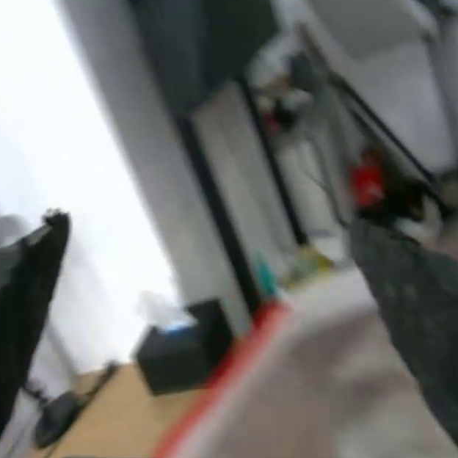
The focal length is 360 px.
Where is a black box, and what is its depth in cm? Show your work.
Location: (177, 361)
Edges: (141, 372), (230, 328)
Span in the image = sqrt((230 - 141)^2 + (372 - 328)^2) = 99 px
True span: about 22.2 cm
Depth = focal length * true span / span in the image = 360 * 22.2 / 99 = 80.7 cm
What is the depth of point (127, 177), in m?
0.844
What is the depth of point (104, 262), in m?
0.986
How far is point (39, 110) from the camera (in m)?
0.882
